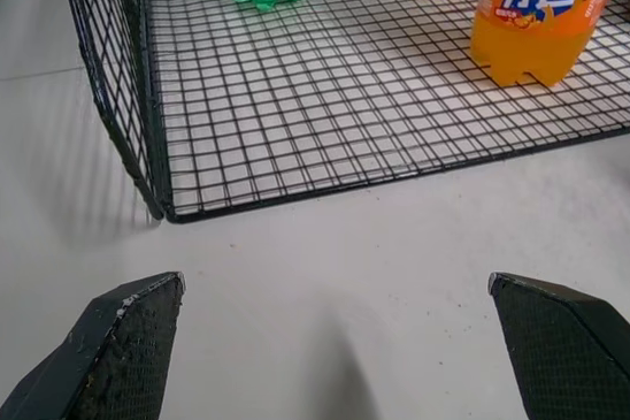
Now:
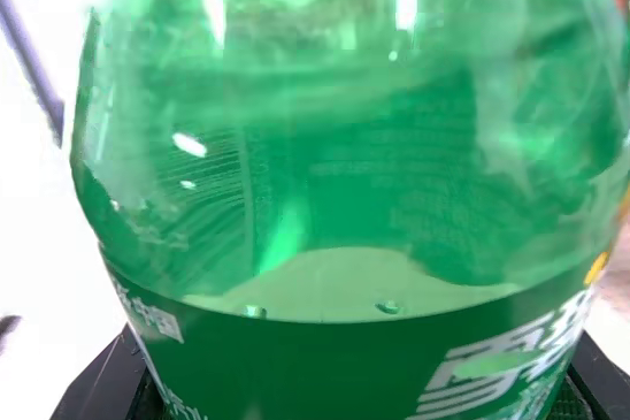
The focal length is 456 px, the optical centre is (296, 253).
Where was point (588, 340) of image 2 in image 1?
out of view
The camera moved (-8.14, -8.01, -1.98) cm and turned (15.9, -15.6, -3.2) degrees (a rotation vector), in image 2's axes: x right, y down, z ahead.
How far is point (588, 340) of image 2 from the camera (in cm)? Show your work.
In image 1: out of view, so can't triangulate
Depth by eye ≈ 6.9 cm
